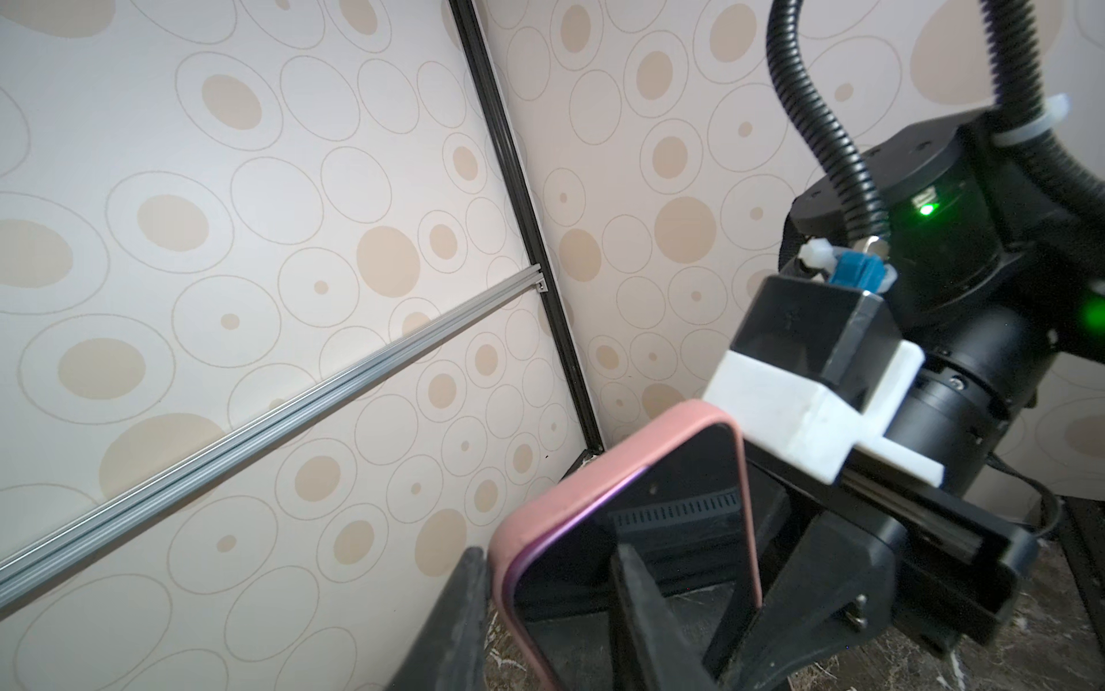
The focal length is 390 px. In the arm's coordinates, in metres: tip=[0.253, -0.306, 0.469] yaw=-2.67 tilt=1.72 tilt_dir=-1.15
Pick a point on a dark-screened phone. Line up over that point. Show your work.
Dark-screened phone: at (676, 508)
Where the gripper would land: (544, 569)
Offset right in the picture ≈ 0.036 m
Offset up in the picture ≈ 0.010 m
Picture right, in the arm's axes = (cos(yaw), sin(yaw)) = (cos(-2.67), sin(-2.67)) = (-0.891, -0.454)
Picture up, in the arm's axes = (-sin(yaw), cos(yaw)) = (0.454, -0.891)
Move = offset right × picture right + offset up × picture up = 0.036 × (-0.891, -0.454) + 0.010 × (0.454, -0.891) = (-0.028, -0.025) m
Goal = tip + move = (0.253, -0.306) + (-0.028, -0.025) = (0.225, -0.331) m
Length of the move = √((-0.028)² + (-0.025)²) = 0.038 m
Lined up before moving (within 0.02 m)? 0.038 ≥ 0.02, so no
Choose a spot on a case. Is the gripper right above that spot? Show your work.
Case: at (598, 472)
Where the gripper would land: (544, 569)
Offset right in the picture ≈ 0.019 m
Offset up in the picture ≈ 0.007 m
Picture right, in the arm's axes = (cos(yaw), sin(yaw)) = (cos(-2.67), sin(-2.67)) = (-0.891, -0.454)
Picture up, in the arm's axes = (-sin(yaw), cos(yaw)) = (0.454, -0.891)
Move = offset right × picture right + offset up × picture up = 0.019 × (-0.891, -0.454) + 0.007 × (0.454, -0.891) = (-0.014, -0.015) m
Goal = tip + move = (0.253, -0.306) + (-0.014, -0.015) = (0.239, -0.321) m
Length of the move = √((-0.014)² + (-0.015)²) = 0.021 m
Lined up (within 0.02 m)? 0.021 ≥ 0.02, so no
